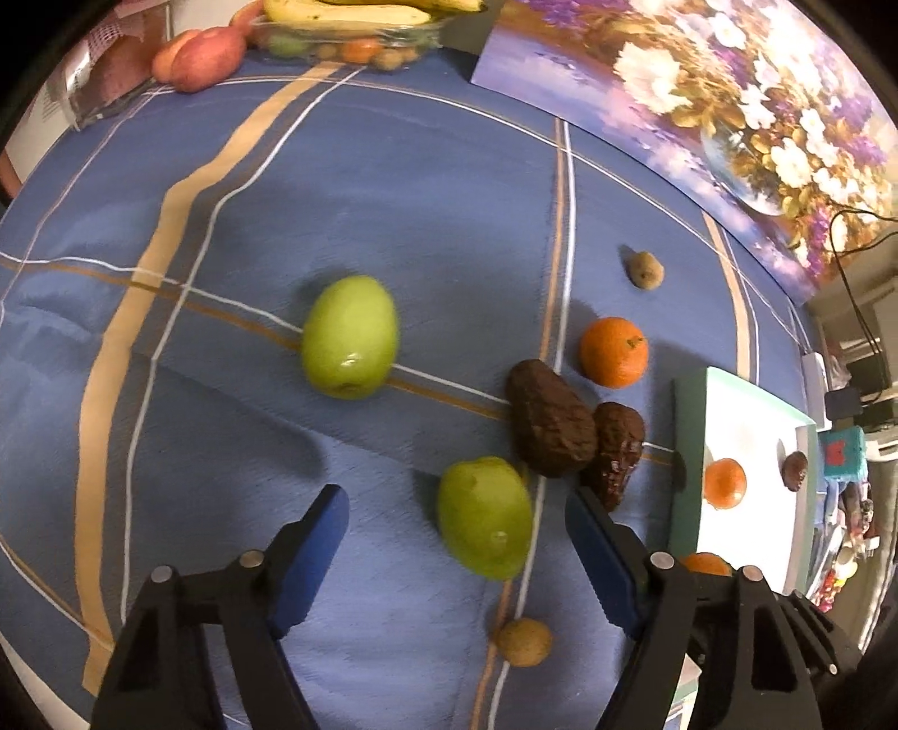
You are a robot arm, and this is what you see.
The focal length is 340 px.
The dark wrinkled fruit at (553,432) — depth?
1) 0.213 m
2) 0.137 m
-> 2)
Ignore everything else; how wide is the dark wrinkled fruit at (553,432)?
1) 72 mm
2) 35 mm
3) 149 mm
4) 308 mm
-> 2)
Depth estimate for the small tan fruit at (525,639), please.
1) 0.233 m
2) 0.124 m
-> 2)
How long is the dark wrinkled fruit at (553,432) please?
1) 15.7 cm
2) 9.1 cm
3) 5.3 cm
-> 3)
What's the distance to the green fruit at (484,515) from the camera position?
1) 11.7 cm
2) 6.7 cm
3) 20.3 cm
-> 1)
